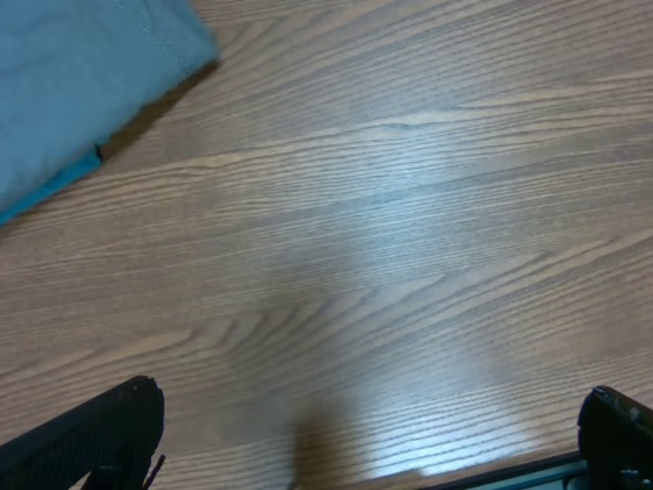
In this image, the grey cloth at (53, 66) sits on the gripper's left.
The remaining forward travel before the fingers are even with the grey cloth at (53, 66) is 12 in.
